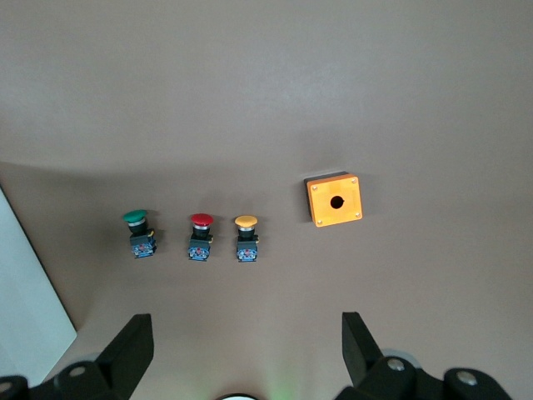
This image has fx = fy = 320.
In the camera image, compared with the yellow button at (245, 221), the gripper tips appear lower.
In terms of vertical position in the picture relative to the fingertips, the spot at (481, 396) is further down.
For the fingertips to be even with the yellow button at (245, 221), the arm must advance 39 cm.
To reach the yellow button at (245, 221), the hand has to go left.
